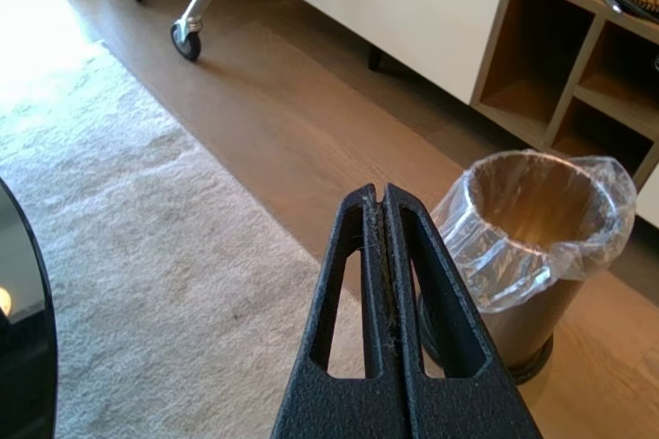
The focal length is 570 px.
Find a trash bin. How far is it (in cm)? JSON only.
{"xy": [533, 216], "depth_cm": 86.2}
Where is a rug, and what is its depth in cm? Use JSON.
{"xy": [181, 275], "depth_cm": 100.6}
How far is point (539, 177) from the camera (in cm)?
81.4
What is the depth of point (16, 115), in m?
1.285
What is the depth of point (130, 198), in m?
1.126
